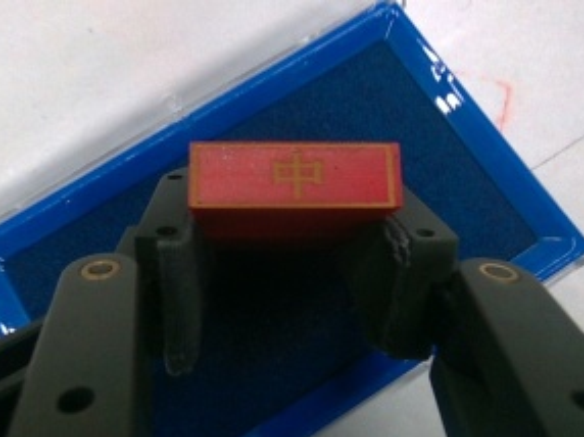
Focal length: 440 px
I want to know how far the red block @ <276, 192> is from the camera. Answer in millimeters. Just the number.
76
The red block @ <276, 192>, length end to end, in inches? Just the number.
1.4
